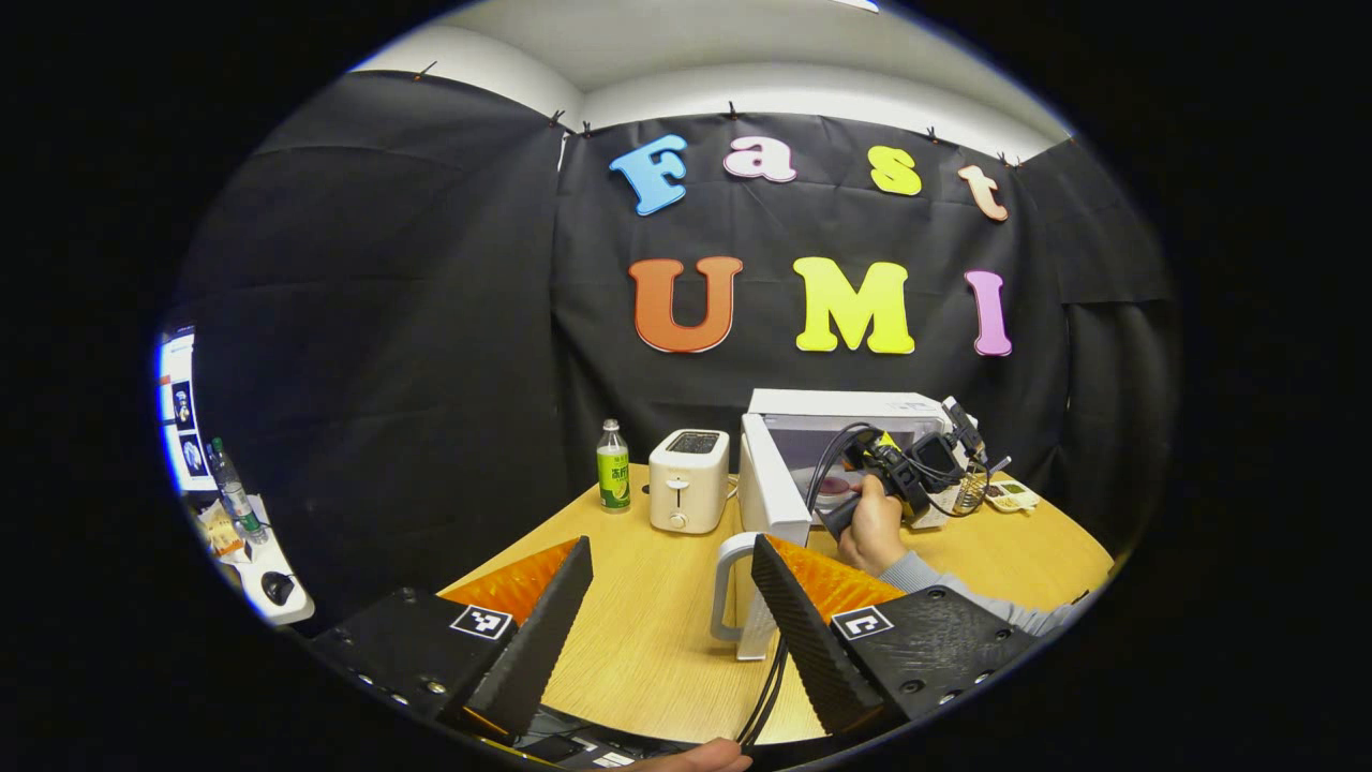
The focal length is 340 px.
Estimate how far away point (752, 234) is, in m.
0.859
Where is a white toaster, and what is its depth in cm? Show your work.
Location: (688, 479)
Edges: (648, 481), (726, 483)
Span in pixels = √((726 - 648)² + (483 - 481)²) = 78 px
Actual span ≈ 13.1 cm
Depth = focal length · actual span / span in pixels = 340 · 13.1 / 78 = 57.1 cm
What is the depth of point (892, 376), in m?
0.815
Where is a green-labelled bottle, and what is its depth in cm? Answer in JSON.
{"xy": [613, 466], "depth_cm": 60.4}
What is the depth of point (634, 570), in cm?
43.8
